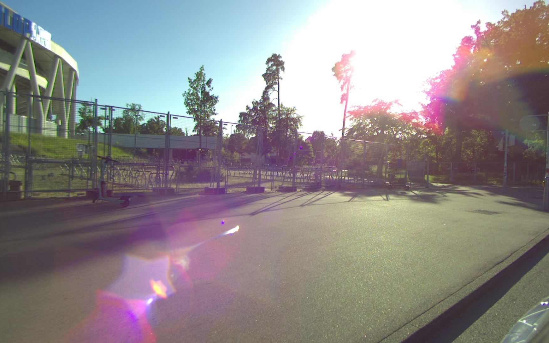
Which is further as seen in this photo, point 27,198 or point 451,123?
point 451,123

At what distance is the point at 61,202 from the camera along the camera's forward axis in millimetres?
8133

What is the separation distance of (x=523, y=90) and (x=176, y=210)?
3138 cm

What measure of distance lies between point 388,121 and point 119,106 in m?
37.1

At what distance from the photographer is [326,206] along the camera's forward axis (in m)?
9.03

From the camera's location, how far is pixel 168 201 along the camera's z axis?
8930 mm

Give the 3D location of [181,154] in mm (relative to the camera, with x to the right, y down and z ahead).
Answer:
(-3258, -569, 11023)

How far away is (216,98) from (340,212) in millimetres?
12472

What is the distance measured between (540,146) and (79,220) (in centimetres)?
6954

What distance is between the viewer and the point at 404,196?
12.6 m

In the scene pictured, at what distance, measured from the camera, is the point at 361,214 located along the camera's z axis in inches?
311

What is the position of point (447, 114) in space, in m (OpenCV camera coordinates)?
(20.94, -6.67, 37.58)

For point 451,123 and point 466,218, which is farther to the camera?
point 451,123

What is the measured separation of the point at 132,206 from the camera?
787cm

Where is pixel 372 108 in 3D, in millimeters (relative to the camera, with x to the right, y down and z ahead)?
(13367, -8302, 42559)

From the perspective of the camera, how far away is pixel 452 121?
38199 mm

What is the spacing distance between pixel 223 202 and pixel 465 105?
105ft

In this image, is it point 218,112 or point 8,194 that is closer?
point 8,194

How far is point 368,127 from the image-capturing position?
42.4 metres

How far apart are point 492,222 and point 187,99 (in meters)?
15.1

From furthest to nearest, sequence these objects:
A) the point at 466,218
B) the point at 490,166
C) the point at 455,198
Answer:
1. the point at 490,166
2. the point at 455,198
3. the point at 466,218

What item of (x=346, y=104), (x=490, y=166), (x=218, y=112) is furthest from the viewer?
(x=346, y=104)

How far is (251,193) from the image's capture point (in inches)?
489
